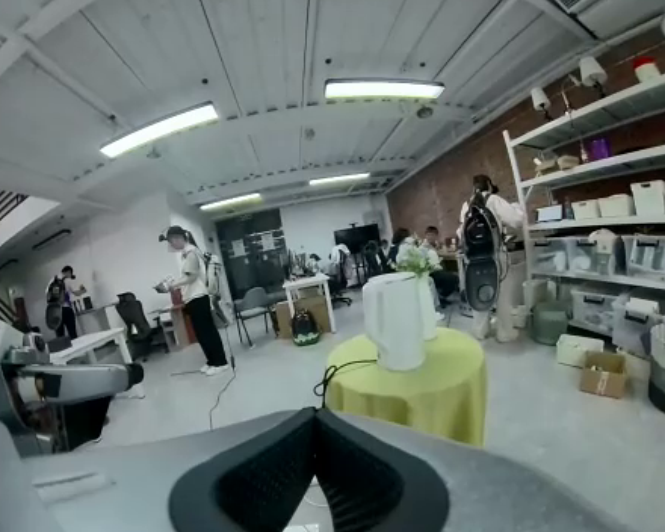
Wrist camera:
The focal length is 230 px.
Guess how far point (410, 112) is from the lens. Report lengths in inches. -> 108.1 inches.
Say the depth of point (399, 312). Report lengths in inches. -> 21.6 inches.
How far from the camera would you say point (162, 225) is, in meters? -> 3.373 meters.
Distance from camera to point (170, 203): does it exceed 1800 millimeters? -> Yes.
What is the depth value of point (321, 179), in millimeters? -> 4212 millimeters.
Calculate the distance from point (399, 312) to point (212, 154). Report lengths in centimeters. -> 360.5 centimeters.
